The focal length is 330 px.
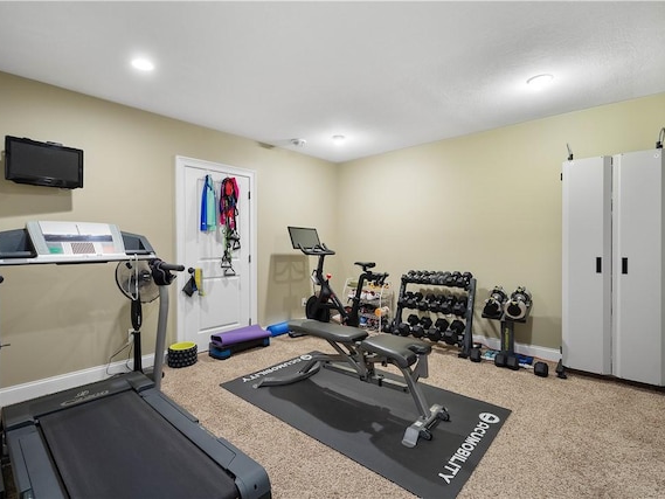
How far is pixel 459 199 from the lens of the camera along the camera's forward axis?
4.37 metres

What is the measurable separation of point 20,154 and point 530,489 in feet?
13.6

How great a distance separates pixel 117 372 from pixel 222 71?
118 inches

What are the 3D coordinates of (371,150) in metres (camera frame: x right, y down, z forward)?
(0.58, -1.49, 4.99)

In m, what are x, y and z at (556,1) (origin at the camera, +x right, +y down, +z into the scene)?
(1.31, -1.45, 1.96)

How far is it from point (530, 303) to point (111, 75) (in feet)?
15.0

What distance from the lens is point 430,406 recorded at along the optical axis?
2602mm

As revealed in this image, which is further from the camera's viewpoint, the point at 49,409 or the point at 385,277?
the point at 385,277

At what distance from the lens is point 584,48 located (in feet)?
7.87

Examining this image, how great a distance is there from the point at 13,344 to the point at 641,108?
5981mm

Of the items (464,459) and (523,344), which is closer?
(464,459)

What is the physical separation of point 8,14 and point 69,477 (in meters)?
2.66

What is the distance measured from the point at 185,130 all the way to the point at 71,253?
7.12 ft

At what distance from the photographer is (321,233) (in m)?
5.54

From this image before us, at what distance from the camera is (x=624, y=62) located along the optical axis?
260 centimetres

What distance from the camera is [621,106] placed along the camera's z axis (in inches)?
130

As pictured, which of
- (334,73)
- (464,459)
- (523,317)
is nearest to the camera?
(464,459)

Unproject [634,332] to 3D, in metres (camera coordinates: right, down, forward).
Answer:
(2.66, 0.73, 2.97)

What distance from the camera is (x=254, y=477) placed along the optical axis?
4.95 feet

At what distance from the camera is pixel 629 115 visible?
3254 millimetres

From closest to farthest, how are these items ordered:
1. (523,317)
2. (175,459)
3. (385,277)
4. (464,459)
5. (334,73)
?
(175,459), (464,459), (334,73), (523,317), (385,277)

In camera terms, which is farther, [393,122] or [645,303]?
[393,122]

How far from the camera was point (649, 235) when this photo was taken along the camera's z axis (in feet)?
9.51
